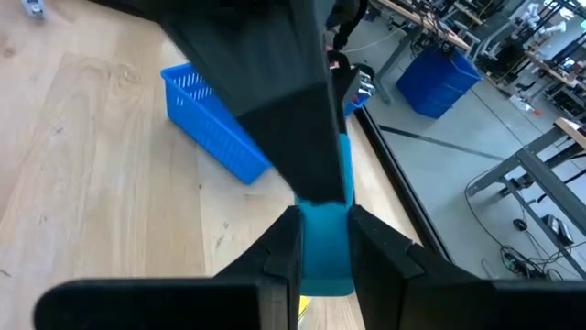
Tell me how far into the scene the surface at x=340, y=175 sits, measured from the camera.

About 8.7 cm from the camera.

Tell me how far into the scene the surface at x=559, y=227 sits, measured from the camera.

About 223.9 cm from the camera.

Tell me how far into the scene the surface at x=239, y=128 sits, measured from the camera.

About 38.5 cm from the camera.

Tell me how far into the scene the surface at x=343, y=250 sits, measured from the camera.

About 9.5 cm from the camera.

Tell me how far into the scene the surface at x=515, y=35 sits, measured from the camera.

About 489.4 cm from the camera.

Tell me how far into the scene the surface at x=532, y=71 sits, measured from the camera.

About 544.1 cm from the camera.

